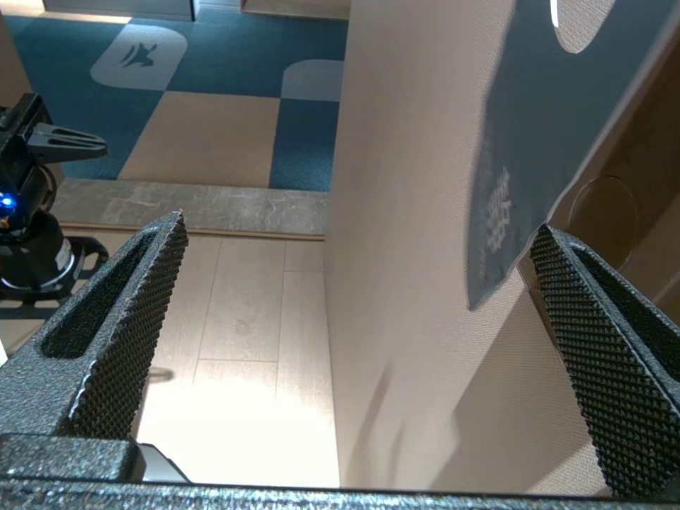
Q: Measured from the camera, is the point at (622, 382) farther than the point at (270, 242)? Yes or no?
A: No.
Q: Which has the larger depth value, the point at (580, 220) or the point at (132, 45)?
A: The point at (132, 45) is the farther one.
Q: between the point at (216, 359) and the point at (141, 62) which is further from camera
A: The farther one is the point at (141, 62).
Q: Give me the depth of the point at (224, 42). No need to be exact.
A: Estimated at 2.4 metres.
